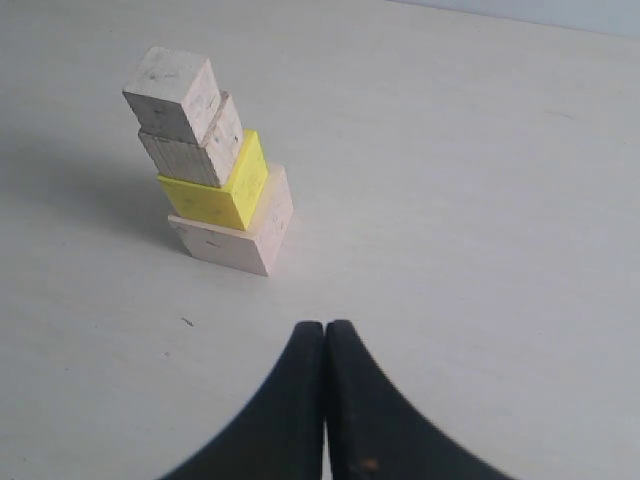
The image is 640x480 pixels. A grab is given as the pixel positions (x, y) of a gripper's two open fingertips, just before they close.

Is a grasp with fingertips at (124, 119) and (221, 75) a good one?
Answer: Yes

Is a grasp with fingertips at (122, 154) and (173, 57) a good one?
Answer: Yes

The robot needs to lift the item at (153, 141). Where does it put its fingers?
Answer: [[116, 113], [247, 102]]

